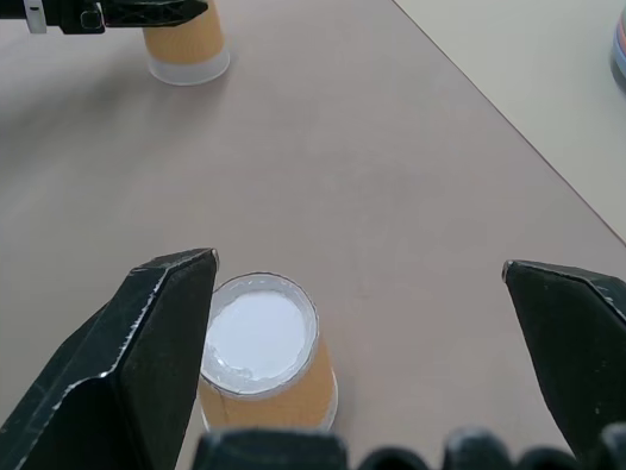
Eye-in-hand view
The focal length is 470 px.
<question>how far away is point 350,68 from the camera in this shot
Don't use digits.</question>
<answer>four hundred twenty-six millimetres</answer>
<question>Compute the depth of point 351,144 in camera coordinates. Don't use digits.</question>
<answer>three hundred sixty-five millimetres</answer>
<question>In terms of distance from the camera, does point 39,309 exceed point 149,348?</question>
<answer>yes</answer>
<question>How far from the camera would you say point 279,75 is? Don't use digits.</question>
<answer>four hundred sixteen millimetres</answer>
<question>I'd like the distance from the camera to point 420,141. Don't use digits.</question>
<answer>three hundred seventy-one millimetres</answer>
<question>How far is point 451,192 from where the picture was taken? Don't use digits.</question>
<answer>three hundred thirty-nine millimetres</answer>
